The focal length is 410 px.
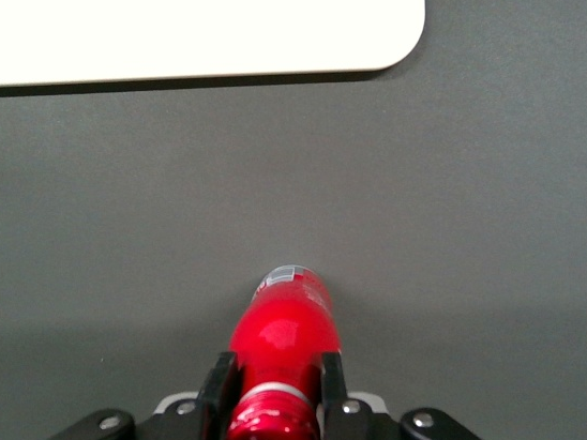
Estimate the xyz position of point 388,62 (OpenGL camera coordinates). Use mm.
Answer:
(63, 105, -278)

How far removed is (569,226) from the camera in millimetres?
290

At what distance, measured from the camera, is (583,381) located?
0.970 feet

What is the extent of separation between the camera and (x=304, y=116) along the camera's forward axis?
28.9 centimetres

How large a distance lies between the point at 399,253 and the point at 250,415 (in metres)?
0.202

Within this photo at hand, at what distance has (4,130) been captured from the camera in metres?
0.291

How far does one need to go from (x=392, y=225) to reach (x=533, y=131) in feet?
0.391

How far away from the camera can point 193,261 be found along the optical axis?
0.295 metres

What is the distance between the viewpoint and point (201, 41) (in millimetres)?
282

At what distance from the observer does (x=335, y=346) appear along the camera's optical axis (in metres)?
0.173

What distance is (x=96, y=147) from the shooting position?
29.1 cm

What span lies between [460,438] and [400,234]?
0.208 m

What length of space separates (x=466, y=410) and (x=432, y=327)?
0.070m

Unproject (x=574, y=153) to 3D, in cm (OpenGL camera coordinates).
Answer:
(19.9, 4.7, -28.8)

